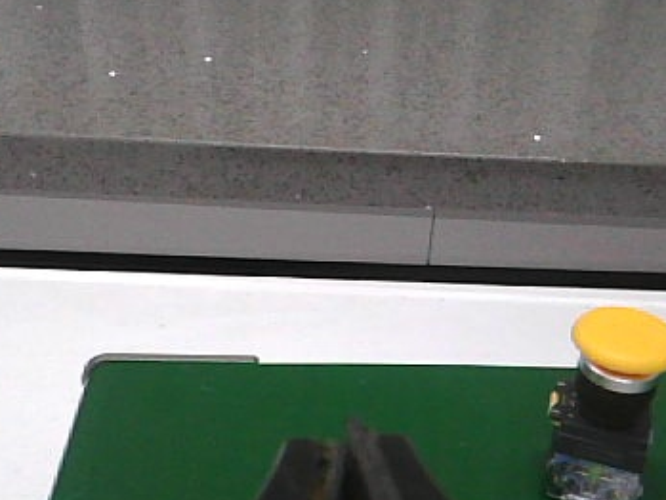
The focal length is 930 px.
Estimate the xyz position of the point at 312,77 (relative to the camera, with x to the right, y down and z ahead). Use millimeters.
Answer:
(-15, -127, 693)

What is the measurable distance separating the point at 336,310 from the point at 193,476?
24.0 cm

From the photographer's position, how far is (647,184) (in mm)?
592

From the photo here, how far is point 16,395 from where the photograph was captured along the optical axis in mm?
513

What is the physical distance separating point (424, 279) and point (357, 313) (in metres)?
0.069

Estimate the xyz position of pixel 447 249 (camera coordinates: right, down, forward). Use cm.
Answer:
(7.6, -0.1, 62.4)

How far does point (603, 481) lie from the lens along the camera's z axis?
357 millimetres

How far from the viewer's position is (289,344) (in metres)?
0.567

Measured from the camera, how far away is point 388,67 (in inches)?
28.24

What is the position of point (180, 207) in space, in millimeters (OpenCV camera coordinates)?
(-99, -28, 607)

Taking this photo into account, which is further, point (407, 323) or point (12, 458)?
point (407, 323)

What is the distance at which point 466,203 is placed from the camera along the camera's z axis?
0.602 m

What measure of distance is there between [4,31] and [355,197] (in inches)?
13.39

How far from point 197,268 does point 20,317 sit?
11.9 centimetres

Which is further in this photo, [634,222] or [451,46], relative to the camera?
[451,46]

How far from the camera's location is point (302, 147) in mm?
581

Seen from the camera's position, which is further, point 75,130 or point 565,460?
point 75,130

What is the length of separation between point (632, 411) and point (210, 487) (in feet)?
0.537

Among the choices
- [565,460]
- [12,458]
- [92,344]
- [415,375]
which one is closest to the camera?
[565,460]

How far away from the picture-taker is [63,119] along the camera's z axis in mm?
601

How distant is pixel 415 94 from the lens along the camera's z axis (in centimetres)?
67.0

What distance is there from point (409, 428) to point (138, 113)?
0.314 m

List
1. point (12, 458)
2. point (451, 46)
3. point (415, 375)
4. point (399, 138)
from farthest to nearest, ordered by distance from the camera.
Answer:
point (451, 46) → point (399, 138) → point (12, 458) → point (415, 375)
